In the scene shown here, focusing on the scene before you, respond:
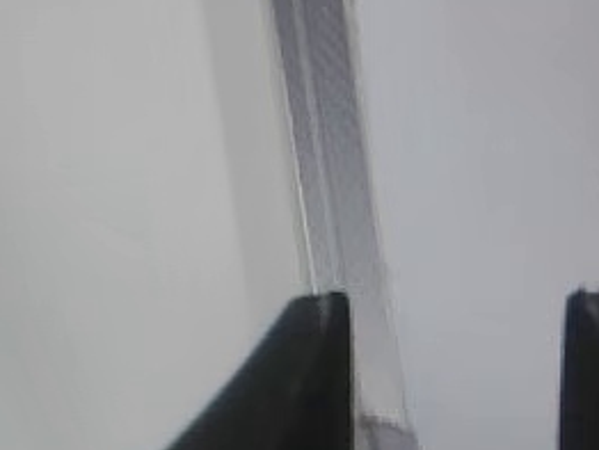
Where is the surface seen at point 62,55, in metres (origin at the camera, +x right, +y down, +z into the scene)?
(-0.054, -0.039, 0.266)

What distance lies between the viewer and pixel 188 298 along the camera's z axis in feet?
0.895

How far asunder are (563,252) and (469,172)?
0.098ft

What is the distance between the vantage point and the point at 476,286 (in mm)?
269

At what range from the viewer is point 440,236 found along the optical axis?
267 millimetres

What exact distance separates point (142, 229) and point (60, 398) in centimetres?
4.3

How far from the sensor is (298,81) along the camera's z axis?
263 millimetres

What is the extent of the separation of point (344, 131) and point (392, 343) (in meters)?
0.052

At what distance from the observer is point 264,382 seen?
0.099 meters

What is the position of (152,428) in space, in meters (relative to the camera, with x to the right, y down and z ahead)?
(-0.033, 0.046, 0.278)

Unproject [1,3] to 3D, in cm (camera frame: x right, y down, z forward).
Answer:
(-6.8, -5.1, 26.5)

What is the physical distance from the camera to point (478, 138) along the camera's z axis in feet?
0.865

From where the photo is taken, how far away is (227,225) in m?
0.270

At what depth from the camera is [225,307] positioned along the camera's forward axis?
0.895 ft

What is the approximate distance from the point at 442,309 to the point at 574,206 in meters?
0.040

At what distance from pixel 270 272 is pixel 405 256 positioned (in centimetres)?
3.2

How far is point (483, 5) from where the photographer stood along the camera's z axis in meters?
0.259

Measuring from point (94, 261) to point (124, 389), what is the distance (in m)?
0.031
